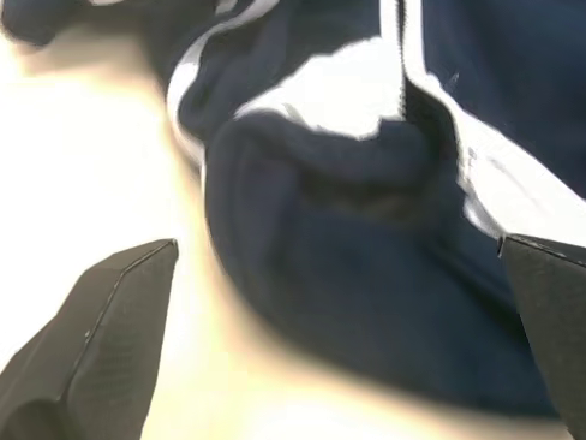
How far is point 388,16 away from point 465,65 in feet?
0.135

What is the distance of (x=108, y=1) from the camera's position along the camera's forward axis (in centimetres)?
20.9

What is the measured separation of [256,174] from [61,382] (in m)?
0.094

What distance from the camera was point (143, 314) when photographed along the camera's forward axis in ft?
0.246

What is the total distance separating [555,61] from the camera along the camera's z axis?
0.172m

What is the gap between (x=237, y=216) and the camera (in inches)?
5.48

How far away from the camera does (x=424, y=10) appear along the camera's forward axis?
0.649ft

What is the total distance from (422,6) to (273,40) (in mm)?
64

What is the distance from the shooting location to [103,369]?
60 mm

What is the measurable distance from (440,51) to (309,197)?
92mm

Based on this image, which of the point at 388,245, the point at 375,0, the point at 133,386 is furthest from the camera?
the point at 375,0

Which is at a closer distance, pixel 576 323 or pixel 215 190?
pixel 576 323

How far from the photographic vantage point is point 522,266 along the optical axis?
0.088m

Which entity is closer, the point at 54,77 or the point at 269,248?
the point at 269,248

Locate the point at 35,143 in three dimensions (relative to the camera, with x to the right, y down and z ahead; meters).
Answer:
(-0.115, -0.034, 0.208)

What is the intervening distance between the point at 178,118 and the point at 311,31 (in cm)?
6.6

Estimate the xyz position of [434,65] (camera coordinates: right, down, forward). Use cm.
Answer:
(5.6, -6.2, 18.8)

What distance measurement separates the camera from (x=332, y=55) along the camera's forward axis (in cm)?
17.8

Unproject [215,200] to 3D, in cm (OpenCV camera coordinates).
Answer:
(-2.3, -0.6, 14.0)

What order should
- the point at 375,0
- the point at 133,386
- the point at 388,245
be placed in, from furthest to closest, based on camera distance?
1. the point at 375,0
2. the point at 388,245
3. the point at 133,386

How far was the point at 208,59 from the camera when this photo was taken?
7.90 inches

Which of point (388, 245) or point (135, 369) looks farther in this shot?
point (388, 245)

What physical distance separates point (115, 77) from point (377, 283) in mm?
164
